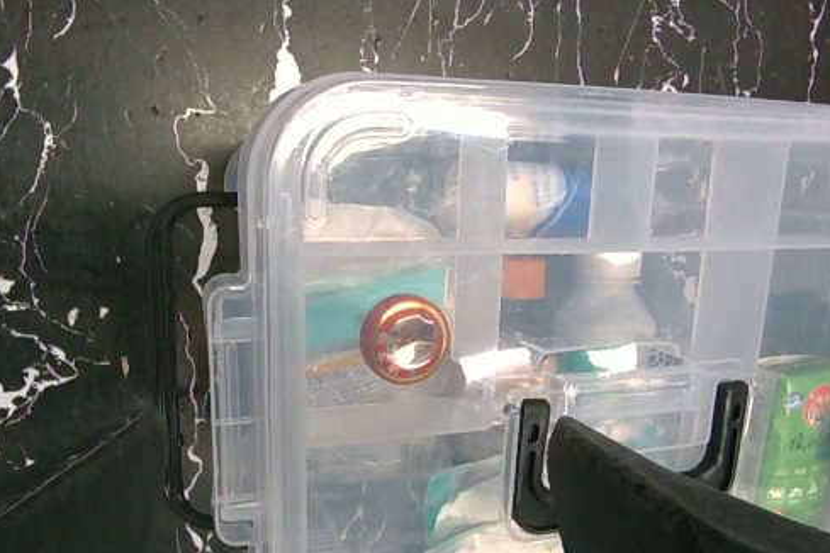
<question>What does the copper-coloured round cap at (404, 338) measure across? Answer in centimetres. Reply in plain English.</question>
<answer>The breadth of the copper-coloured round cap at (404, 338) is about 2.4 centimetres.</answer>
<question>Tell me the distance between the camera and the copper-coloured round cap at (404, 338). Answer in centimetres. Reply in plain English.</question>
<answer>The copper-coloured round cap at (404, 338) lies at roughly 17.7 centimetres from the camera.</answer>
<question>ok so the black handle at (532, 467) and the green carton at (803, 426), which one is further away from the camera in this shot
Reply in plain English.</question>
<answer>Of the black handle at (532, 467) and the green carton at (803, 426), the more distant from the viewpoint is the green carton.</answer>
